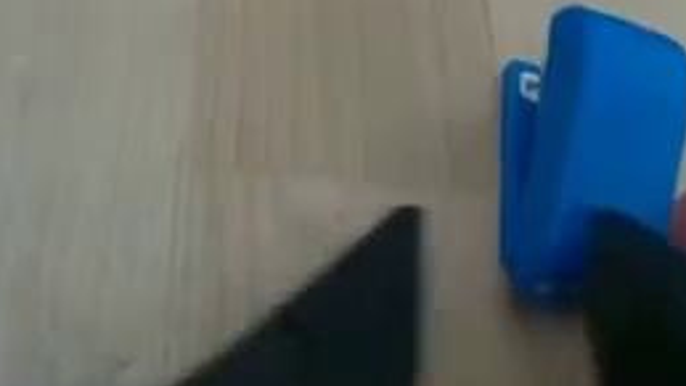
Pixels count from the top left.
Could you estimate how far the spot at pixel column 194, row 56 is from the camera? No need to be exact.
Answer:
~114 mm.
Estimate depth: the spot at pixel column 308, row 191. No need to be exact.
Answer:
~112 mm.
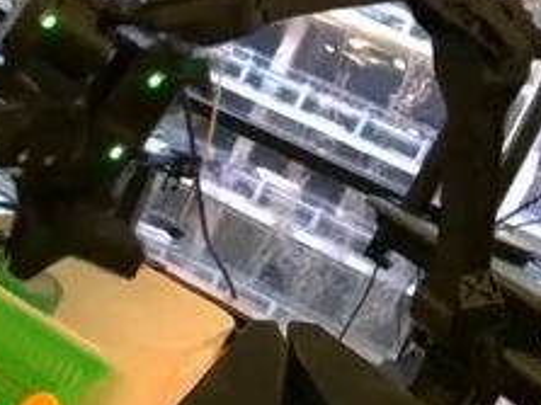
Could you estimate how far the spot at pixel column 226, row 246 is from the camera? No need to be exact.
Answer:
~3657 mm.
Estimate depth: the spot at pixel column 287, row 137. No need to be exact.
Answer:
~3589 mm.
